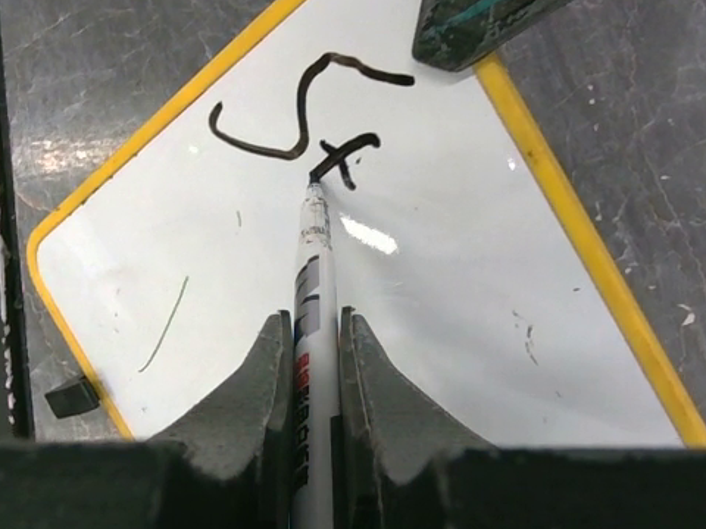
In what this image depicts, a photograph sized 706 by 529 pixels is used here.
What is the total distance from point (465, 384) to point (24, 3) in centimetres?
26.8

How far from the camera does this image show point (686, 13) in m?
0.344

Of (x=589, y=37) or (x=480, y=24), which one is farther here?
(x=589, y=37)

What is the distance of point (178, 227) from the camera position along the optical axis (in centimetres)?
22.1

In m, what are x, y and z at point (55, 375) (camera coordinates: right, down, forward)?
(-0.139, 0.052, 0.290)

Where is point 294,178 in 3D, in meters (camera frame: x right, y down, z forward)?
(-0.018, -0.026, 0.192)

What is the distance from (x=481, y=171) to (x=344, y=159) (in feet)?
0.130

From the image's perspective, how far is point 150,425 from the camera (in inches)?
10.35

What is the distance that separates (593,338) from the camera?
0.169 m

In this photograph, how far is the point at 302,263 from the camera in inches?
6.23

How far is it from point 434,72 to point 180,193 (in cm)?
9.9

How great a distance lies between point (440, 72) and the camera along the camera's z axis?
16.1cm

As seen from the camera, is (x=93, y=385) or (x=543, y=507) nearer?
(x=543, y=507)

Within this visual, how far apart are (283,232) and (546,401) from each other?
0.093 metres

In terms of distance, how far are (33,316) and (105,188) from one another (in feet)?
0.329

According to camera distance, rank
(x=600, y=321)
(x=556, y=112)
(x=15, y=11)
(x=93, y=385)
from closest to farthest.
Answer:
(x=600, y=321)
(x=93, y=385)
(x=15, y=11)
(x=556, y=112)

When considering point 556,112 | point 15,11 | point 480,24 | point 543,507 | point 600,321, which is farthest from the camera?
point 556,112

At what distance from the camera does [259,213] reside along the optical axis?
0.203 m

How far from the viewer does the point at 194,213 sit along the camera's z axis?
21.5 cm

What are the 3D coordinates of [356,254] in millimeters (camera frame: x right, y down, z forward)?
(1, -3, 192)

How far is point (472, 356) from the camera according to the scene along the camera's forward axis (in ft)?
0.613

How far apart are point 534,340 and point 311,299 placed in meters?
0.068
